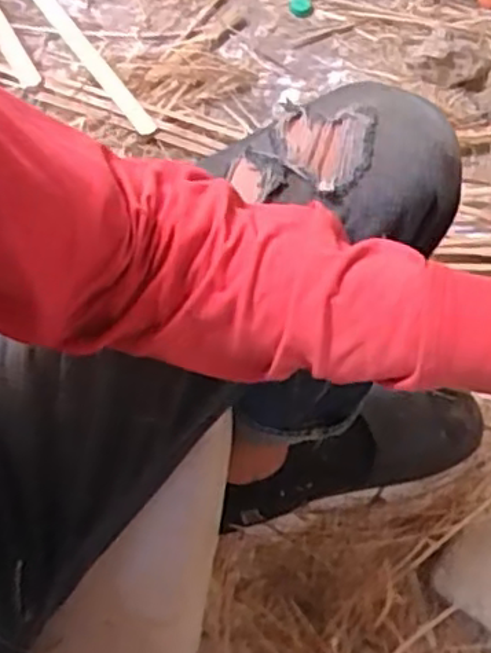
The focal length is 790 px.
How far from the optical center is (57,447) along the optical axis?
56.6cm

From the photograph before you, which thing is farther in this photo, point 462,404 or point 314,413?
point 462,404

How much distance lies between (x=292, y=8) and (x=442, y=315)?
874mm

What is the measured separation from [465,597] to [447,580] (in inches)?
0.94

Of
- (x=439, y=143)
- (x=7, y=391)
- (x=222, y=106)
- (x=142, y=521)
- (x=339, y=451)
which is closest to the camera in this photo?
(x=439, y=143)

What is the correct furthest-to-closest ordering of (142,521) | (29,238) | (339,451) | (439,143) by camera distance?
(339,451) → (142,521) → (439,143) → (29,238)

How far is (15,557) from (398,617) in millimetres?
458

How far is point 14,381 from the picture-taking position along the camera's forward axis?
22.17 inches

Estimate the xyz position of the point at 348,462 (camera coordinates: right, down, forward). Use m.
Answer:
(0.108, 0.141, 0.830)

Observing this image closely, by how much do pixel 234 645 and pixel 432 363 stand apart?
545 mm

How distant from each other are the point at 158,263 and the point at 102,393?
0.161 m

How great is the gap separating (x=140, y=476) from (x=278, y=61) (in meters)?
0.749

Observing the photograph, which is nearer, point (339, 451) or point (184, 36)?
point (339, 451)

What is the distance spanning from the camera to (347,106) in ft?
1.597

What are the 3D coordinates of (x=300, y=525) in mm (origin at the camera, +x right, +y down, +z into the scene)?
(63, 221, 899)

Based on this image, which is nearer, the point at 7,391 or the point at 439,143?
the point at 439,143

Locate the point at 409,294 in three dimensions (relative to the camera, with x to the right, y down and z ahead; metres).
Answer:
(0.089, -0.017, 0.425)

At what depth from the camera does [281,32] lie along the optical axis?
1.146m

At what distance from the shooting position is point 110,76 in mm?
1095

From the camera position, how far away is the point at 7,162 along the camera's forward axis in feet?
1.207

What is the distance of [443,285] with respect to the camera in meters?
0.422

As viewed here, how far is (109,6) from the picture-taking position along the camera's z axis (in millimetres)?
1164

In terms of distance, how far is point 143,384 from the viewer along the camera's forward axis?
564 millimetres
